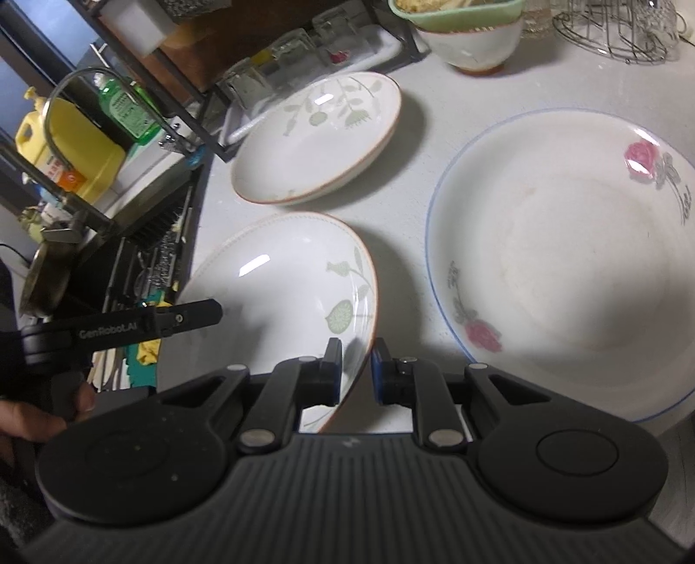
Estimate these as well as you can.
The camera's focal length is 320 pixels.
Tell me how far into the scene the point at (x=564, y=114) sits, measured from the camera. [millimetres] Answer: 164 millimetres from the camera.
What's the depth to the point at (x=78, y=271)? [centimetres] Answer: Roughly 58.0 centimetres from the viewpoint.
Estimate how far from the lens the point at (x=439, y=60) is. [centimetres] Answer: Its depth is about 32.0 centimetres.
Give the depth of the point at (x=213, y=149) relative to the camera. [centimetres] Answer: Its depth is about 38.0 centimetres.
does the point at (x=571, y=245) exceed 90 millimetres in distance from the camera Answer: Yes.
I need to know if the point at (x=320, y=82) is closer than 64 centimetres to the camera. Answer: Yes.
